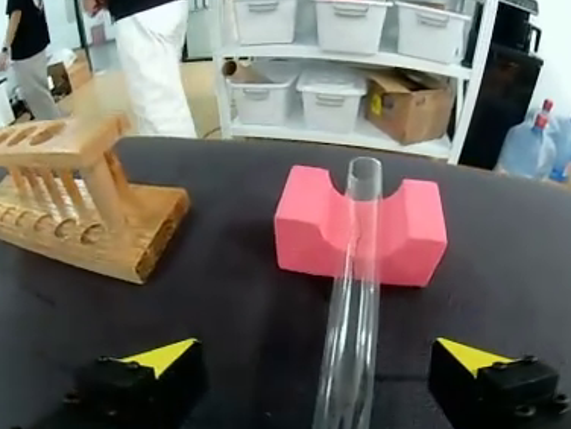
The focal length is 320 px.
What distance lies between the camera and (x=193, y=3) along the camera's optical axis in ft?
9.142

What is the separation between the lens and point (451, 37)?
99.4 centimetres

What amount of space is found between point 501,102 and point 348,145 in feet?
2.681

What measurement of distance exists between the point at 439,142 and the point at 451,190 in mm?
1410

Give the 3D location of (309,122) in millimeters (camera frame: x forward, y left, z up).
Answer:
(1456, -103, 429)

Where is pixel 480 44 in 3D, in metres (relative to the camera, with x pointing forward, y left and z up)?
(0.991, -0.758, 0.708)

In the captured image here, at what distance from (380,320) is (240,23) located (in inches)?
53.54

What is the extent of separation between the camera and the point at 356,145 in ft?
4.793

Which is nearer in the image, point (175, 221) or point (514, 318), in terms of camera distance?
point (514, 318)

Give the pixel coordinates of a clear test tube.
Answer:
(350,332)

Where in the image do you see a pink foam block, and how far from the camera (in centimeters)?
(407, 235), 13.5 centimeters

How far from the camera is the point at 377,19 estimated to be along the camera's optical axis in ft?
3.302

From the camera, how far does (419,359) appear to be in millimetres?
126

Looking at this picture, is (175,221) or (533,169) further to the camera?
(533,169)

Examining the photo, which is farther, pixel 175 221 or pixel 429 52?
pixel 429 52

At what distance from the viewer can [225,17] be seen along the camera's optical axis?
130.6cm

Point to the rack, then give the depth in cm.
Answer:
(67, 197), 20.4 cm

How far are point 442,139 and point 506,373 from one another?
1630mm

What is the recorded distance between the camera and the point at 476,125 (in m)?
1.370

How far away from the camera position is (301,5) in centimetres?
130.4
